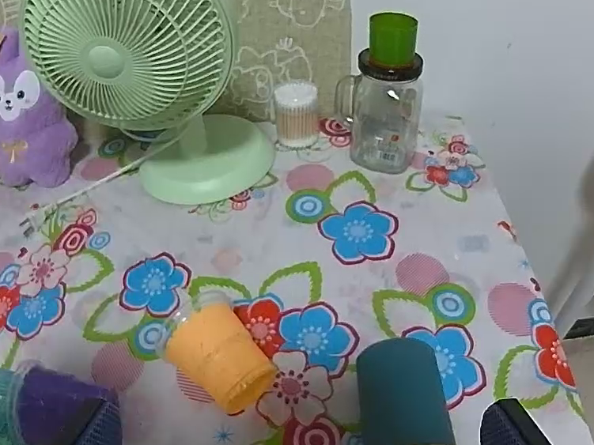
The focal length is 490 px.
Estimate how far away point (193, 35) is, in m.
0.369
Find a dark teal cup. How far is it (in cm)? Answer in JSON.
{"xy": [402, 415], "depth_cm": 32.4}
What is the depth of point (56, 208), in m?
0.575
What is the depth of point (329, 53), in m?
0.605
